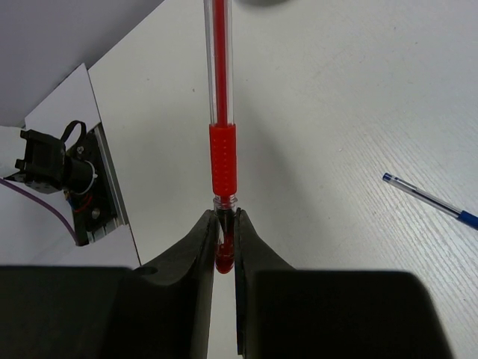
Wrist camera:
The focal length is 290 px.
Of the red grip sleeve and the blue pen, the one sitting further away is the blue pen.
